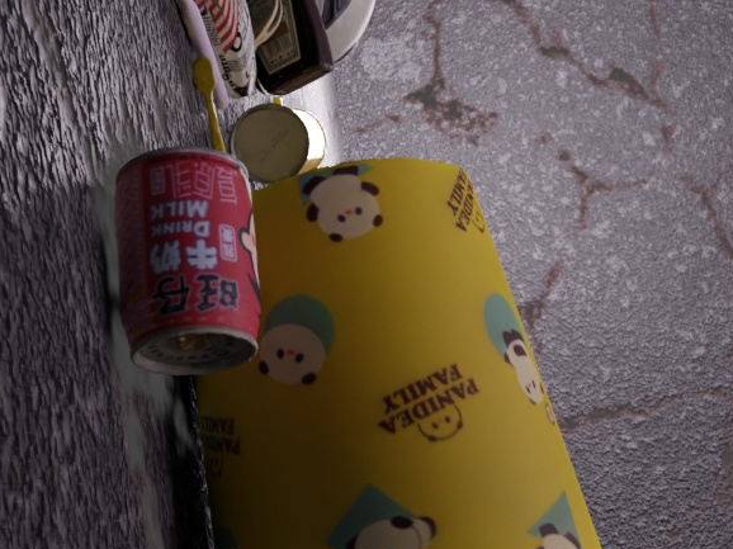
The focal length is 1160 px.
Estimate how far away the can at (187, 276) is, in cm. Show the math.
Edge pixels: (180, 148), (194, 375)
Real span parallel to the image plane ≈ 10.8 cm
Span in the image = sqrt((194 - 180)^2 + (375 - 148)^2) = 227 px
Depth = focal length * real span / span in the image = 1160 * 10.8 / 227 = 55.2 cm
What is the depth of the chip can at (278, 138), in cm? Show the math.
Edge pixels: (230, 140), (327, 140)
Real span parallel to the image plane ≈ 9.1 cm
Span in the image = 327 - 230 = 97 px
Depth = focal length * real span / span in the image = 1160 * 9.1 / 97 = 108.8 cm
